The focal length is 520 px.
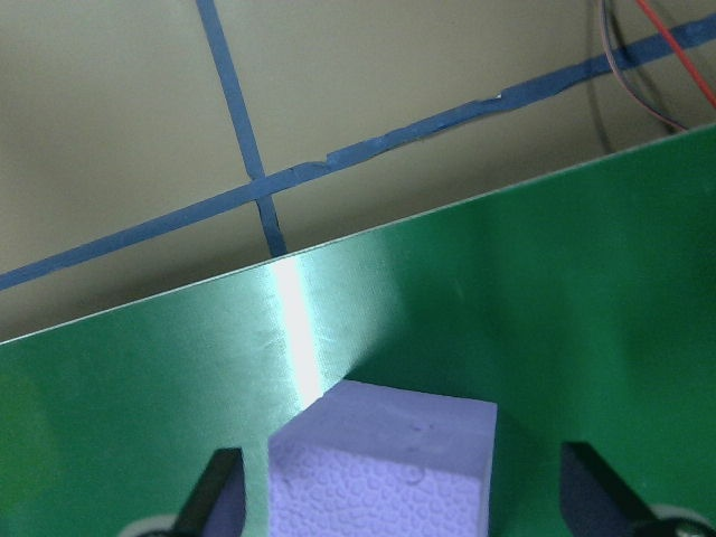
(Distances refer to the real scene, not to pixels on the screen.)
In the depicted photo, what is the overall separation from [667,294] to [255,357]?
0.478 ft

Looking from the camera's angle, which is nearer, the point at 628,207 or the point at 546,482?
the point at 628,207

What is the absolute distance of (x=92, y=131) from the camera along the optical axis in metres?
0.310

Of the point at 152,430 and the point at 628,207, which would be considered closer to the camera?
the point at 628,207

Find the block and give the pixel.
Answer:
(386, 471)

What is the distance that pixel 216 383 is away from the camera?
212 mm

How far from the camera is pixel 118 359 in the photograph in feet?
0.737

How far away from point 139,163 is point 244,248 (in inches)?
3.28

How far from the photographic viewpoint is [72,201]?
322 millimetres

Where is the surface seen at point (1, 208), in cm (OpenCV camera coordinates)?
(-23.9, -3.9, 34.1)

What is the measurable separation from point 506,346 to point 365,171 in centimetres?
12.4

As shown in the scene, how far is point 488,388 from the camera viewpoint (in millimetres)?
180

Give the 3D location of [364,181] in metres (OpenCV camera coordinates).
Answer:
(0.001, -0.044, 0.263)

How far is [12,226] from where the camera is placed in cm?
33.9

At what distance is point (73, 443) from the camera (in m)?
0.244

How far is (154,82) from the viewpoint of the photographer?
293mm

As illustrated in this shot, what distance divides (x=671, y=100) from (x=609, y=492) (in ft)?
0.568

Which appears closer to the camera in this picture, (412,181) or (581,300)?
(581,300)
